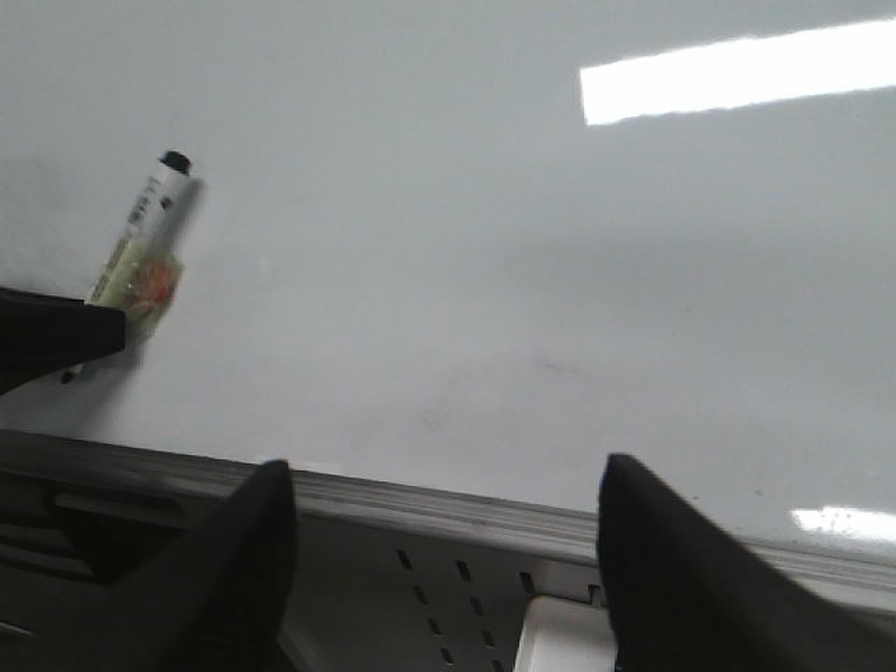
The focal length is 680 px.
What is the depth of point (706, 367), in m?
0.274
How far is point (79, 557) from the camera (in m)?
0.570
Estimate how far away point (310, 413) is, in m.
0.331
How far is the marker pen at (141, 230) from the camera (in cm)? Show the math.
Real span ≈ 8.8 cm
Edge pixels: (100, 304), (183, 156)
Apparent span = √((183 − 100)² + (304 − 156)²) = 170 px
Distance from the camera = focal length × real span ÷ apparent span = 680 × 8.8 ÷ 170 = 35.2 cm
